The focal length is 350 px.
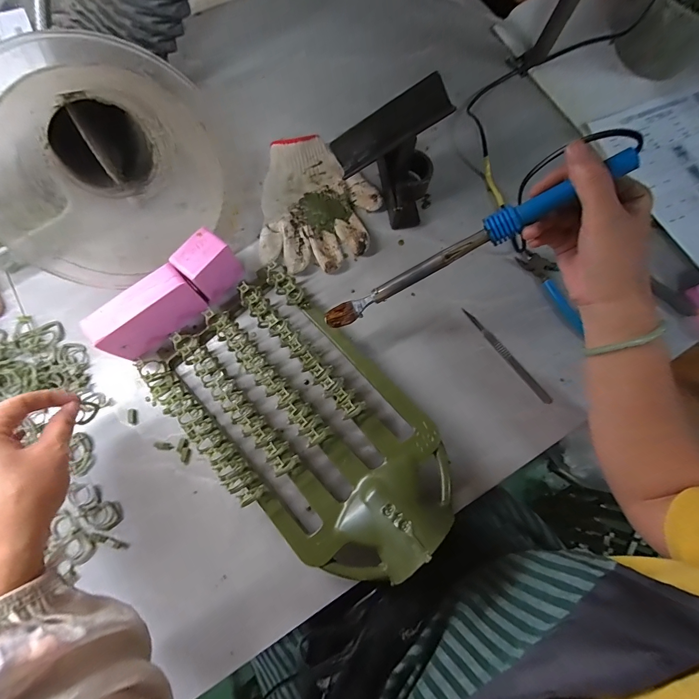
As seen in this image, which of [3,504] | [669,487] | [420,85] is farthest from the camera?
[420,85]

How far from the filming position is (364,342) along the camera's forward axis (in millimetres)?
415

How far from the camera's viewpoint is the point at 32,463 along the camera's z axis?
25.2 centimetres

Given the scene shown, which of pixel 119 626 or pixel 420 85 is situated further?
pixel 420 85

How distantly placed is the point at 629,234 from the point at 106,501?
54.5 centimetres

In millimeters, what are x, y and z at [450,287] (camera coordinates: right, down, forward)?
(126, -77, 434)

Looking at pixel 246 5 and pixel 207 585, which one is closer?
pixel 207 585

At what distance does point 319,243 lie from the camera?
17.45 inches

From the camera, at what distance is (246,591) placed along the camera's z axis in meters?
0.35

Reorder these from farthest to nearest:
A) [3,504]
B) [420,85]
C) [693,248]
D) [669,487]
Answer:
[693,248], [420,85], [669,487], [3,504]

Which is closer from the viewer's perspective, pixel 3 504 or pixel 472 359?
pixel 3 504

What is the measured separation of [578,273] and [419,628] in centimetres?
35.8

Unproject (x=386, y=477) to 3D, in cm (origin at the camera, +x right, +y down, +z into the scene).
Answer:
(3.5, 12.2, 33.3)

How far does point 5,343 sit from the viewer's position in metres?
0.40

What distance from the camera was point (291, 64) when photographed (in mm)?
558

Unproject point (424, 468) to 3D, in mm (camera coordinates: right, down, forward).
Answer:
(73, 116, 341)

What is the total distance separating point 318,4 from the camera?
23.29 inches

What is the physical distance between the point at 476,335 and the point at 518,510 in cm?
24.5

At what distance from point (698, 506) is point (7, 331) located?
0.71 metres

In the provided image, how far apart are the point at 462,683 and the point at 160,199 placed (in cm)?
58.2

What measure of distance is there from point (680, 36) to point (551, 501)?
1.02m

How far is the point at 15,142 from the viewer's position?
30.3cm

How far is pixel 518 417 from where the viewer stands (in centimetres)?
40.1
